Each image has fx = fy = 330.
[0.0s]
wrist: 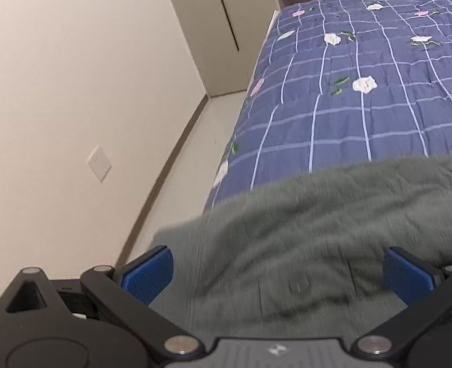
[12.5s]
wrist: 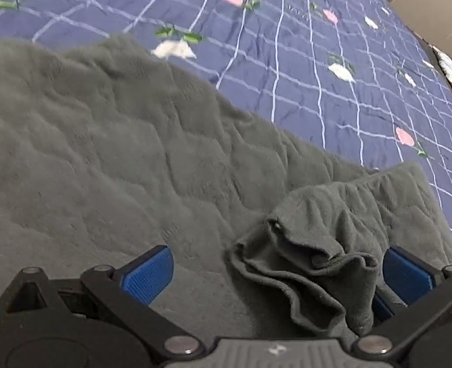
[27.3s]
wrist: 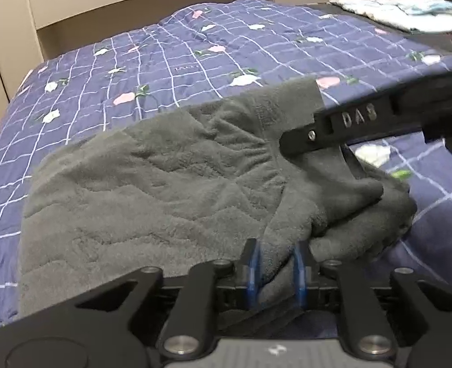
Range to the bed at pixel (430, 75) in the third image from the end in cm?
42.5

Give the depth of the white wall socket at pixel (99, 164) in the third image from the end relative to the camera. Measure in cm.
111.1

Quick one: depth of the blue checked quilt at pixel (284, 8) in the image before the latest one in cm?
53.8

